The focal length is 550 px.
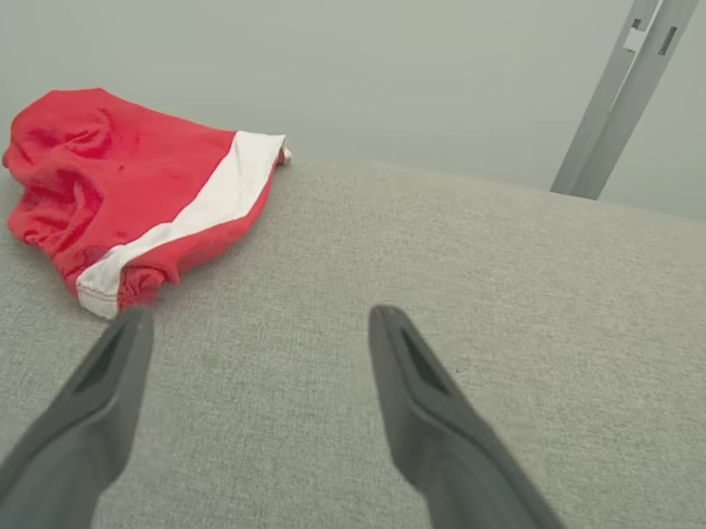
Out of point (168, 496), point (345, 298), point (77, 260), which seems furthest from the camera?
point (345, 298)

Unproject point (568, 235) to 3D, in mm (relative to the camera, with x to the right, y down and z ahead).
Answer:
(162, -21, 455)

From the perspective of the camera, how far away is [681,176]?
34.66 inches

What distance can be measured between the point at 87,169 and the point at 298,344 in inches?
6.34

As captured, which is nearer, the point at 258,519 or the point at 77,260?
the point at 258,519

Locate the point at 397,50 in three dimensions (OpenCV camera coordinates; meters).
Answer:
(0.057, -0.290, 0.774)

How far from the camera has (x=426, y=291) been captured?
0.343m

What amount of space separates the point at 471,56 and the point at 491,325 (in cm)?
55.8

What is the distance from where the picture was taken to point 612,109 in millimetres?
830

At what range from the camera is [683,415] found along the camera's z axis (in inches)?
11.84

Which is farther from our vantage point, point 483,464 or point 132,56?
point 132,56

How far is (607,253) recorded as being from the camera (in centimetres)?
43.9

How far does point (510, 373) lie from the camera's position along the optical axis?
0.298 m

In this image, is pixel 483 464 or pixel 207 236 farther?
pixel 207 236

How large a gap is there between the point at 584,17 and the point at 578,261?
0.487 metres

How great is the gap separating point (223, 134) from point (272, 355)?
206mm

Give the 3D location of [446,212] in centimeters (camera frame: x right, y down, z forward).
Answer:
(7.0, -4.0, 44.6)

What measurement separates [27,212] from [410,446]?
0.997 feet

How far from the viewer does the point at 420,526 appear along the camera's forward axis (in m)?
0.218

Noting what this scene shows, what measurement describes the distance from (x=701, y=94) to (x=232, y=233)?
76.1 centimetres

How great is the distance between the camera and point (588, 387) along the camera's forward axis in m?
0.302

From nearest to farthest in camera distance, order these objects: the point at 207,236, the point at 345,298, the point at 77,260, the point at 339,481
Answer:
the point at 339,481 < the point at 77,260 < the point at 207,236 < the point at 345,298

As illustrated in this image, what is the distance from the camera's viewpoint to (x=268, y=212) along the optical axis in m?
0.388
